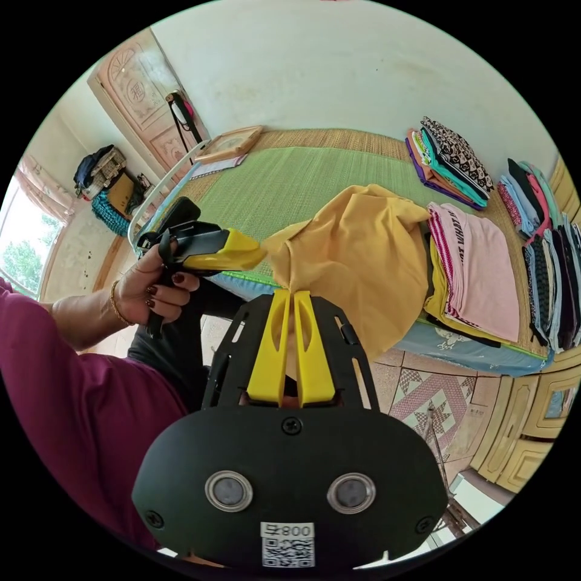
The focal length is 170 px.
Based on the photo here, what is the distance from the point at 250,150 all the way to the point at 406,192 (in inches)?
33.99

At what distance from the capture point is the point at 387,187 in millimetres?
520

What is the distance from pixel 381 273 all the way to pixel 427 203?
1.386 ft

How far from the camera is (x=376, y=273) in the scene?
39.0cm

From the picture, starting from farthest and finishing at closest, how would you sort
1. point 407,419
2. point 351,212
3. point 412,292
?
point 407,419, point 351,212, point 412,292

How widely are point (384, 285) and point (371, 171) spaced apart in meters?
0.540

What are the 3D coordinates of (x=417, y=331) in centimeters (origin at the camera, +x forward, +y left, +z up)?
(37.6, -33.2, -9.5)

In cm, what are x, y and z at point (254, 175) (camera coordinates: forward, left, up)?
(66.5, 17.9, 55.6)

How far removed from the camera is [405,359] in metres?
0.805

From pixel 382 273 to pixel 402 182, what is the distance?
19.00 inches

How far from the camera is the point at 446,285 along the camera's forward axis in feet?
1.030

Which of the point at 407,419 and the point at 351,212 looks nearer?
the point at 351,212

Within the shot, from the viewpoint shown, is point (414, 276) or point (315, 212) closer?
point (414, 276)

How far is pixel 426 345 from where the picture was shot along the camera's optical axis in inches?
15.85

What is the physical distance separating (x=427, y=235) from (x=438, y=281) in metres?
0.186

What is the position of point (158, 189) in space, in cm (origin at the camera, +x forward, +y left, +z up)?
(71.3, 81.4, 63.7)

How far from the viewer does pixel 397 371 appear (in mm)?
796

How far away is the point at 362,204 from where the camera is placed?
44.8cm

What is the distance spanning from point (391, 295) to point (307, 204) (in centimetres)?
40.7

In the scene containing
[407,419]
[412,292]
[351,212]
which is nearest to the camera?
[412,292]

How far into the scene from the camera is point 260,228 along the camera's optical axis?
0.544m

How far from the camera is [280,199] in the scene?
577 mm

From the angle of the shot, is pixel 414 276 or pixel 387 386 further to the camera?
pixel 387 386
